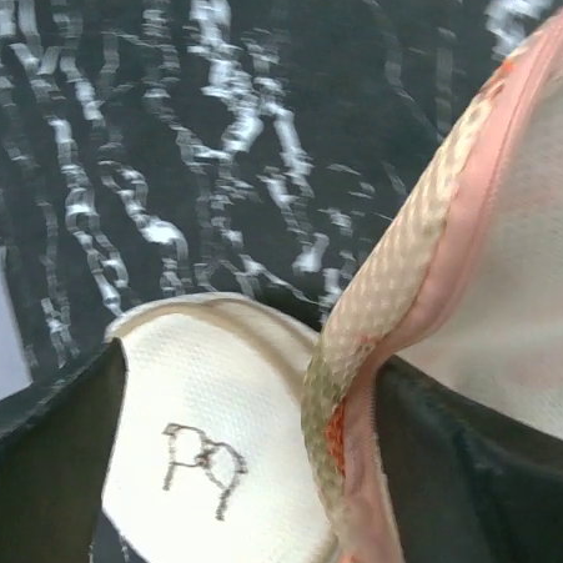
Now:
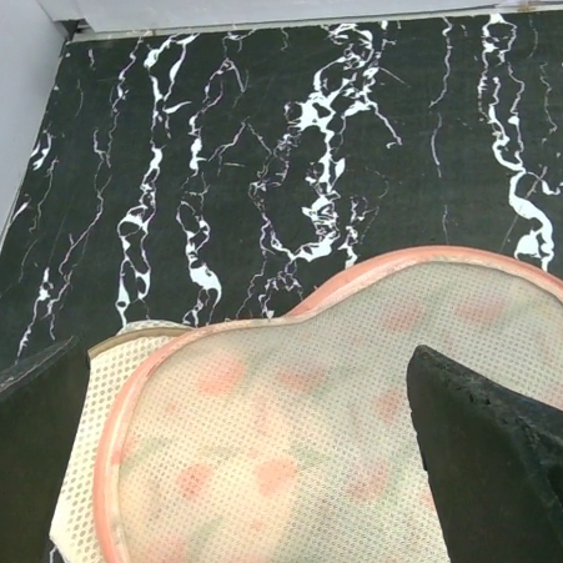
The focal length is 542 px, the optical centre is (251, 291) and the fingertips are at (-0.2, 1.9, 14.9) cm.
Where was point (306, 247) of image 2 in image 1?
[229, 134]
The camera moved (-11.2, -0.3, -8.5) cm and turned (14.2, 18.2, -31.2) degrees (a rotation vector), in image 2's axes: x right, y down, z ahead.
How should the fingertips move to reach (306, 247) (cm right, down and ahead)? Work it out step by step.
Match in image 1: (229, 134)
Lens distortion: small
With the camera's turn undone = (229, 134) rotated by (-14.2, -18.2, 31.2) degrees = (112, 228)
Parallax in x = 112 - 306 = -194 px
Pixels from centre = 112 - 251 = -139 px
Depth = (focal length · move right - pixels from centre · move ahead) / parallax = (542 · (-11.2) - (-139) · (-8.5)) / (-194) = (-6070.4 - 1181.5) / (-194) = -7251.9 / (-194) = 37.4 cm
Right of the camera = (x - centre x) · depth / focal length = (306 - 251) · 37.4 / 542 = 3.8 cm
Down from the camera = (y - centre y) · depth / focal length = (247 - 291) · 37.4 / 542 = -3.0 cm
Offset = (right, down, depth) - fingertips = (3.8, -3.0, 37.4) - (-0.2, 1.9, 14.9) = (4.0, -4.9, 22.5) cm
Would the fingertips close on that exact spot? no
